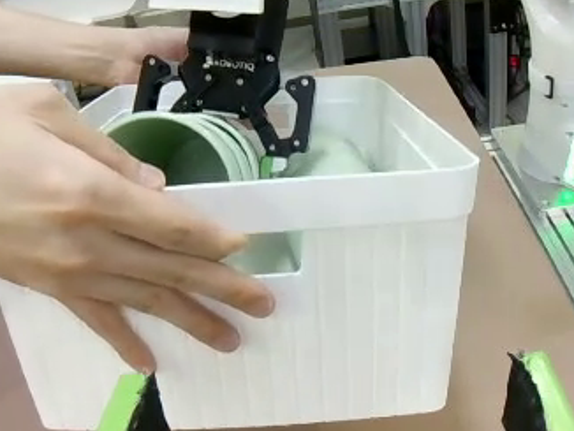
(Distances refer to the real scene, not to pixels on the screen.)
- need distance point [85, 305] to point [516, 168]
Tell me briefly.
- Straight-line distance, point [85, 305] to point [516, 168]: 83.9 centimetres.
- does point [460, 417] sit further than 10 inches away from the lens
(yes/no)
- Yes
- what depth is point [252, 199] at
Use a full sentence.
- From the viewpoint of this photo, point [252, 199] is 27.5 centimetres away.
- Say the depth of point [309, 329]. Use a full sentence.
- The distance from the camera to point [309, 329] is 31.0 centimetres.
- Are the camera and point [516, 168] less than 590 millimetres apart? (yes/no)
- No
